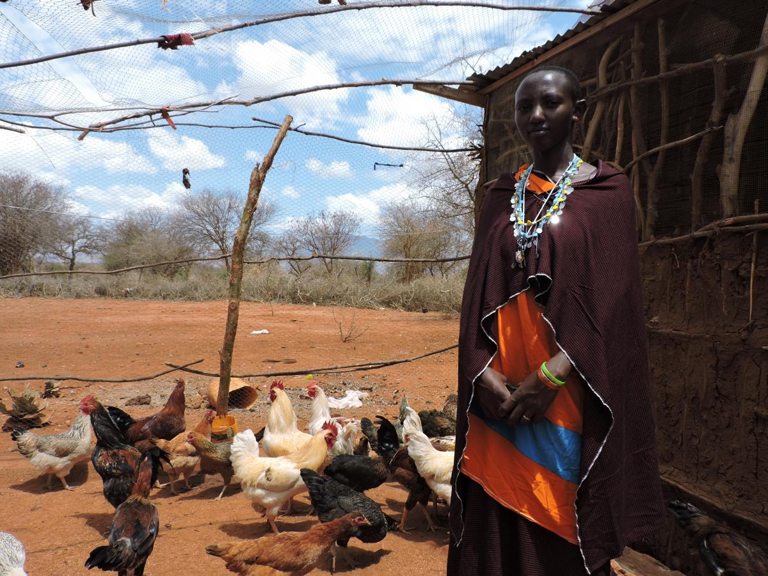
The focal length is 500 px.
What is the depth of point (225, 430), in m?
4.559
